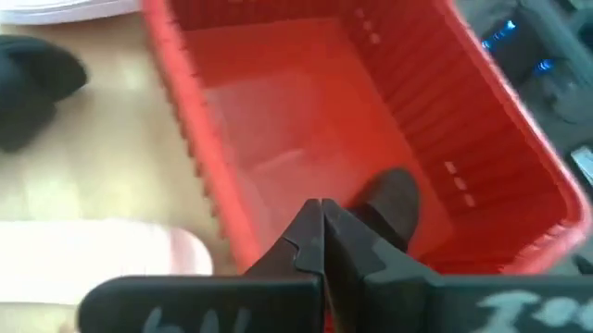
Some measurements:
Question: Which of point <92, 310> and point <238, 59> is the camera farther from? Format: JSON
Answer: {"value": "point <238, 59>"}

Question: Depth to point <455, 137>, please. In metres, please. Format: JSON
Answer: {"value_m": 0.525}

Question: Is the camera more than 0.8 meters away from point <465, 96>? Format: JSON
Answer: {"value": false}

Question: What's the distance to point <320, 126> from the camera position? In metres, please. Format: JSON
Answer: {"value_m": 0.544}

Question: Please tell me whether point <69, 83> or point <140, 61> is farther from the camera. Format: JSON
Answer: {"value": "point <140, 61>"}

